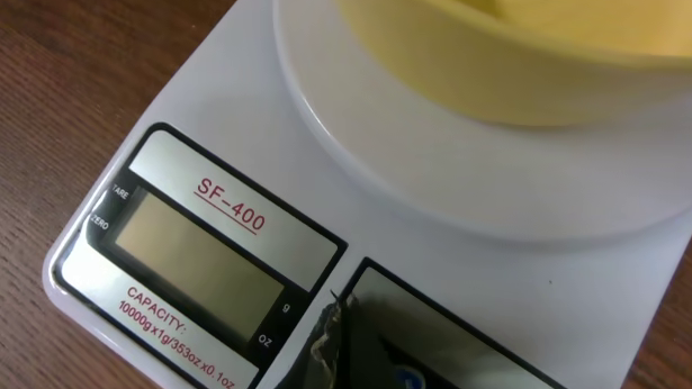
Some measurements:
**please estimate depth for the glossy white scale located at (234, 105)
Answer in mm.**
It's 108 millimetres away.

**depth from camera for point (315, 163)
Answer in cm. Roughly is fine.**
I'd say 10 centimetres.

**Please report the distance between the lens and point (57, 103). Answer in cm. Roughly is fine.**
Roughly 13 centimetres from the viewpoint.

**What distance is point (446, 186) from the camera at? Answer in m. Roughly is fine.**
Around 0.09 metres.

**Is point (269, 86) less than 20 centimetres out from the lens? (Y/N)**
Y

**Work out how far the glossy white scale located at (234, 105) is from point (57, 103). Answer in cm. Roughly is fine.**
I'd say 8 centimetres.

